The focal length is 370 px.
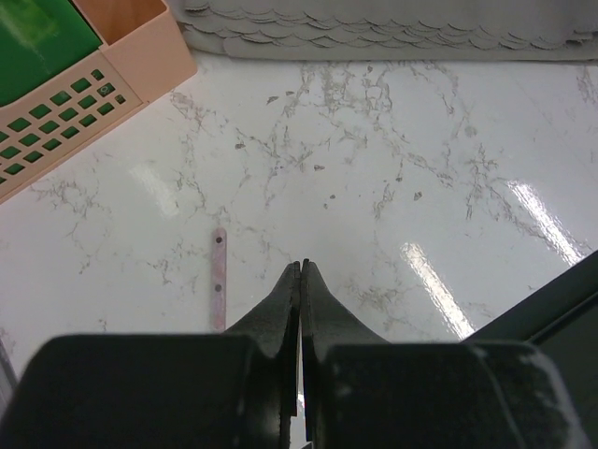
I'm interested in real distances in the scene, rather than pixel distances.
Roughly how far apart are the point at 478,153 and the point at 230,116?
0.866 feet

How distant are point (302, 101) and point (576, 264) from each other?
0.32m

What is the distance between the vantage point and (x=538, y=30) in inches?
15.66

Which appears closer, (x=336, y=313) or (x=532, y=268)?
(x=336, y=313)

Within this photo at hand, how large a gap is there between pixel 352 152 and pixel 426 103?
9.9 cm

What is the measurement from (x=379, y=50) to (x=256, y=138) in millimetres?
165

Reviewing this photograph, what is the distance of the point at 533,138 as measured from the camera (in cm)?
38.4

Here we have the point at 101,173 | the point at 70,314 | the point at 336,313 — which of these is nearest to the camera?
the point at 336,313

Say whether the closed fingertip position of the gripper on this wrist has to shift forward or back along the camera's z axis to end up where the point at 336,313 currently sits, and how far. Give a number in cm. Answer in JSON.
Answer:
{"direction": "back", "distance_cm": 5.8}

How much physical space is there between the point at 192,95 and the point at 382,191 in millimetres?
227

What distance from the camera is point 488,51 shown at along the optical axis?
39.3 cm

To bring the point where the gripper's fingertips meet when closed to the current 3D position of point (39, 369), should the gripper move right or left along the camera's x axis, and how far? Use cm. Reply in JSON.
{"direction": "left", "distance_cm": 2.2}

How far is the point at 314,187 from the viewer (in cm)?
37.3

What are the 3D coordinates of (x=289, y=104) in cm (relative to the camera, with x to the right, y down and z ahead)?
(-1.6, -13.0, 39.1)

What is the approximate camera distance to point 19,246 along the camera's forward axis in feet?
1.18

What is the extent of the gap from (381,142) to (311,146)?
0.07 meters

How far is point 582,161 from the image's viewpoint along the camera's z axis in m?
0.38

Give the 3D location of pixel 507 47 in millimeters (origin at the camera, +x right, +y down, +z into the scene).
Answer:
(221, -194, 394)

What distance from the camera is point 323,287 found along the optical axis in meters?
0.12

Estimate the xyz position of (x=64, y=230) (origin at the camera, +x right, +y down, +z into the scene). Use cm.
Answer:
(-24.0, 0.5, 36.4)

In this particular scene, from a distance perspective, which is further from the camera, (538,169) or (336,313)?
(538,169)

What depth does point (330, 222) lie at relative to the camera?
1.203ft

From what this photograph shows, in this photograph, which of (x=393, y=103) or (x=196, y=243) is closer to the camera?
(x=196, y=243)

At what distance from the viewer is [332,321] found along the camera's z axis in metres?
0.09

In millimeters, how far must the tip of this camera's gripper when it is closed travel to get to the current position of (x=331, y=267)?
211

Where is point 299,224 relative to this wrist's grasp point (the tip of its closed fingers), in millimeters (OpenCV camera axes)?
(-3, -19, 217)

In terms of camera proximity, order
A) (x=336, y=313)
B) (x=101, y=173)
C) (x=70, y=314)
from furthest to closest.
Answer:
(x=101, y=173) → (x=70, y=314) → (x=336, y=313)
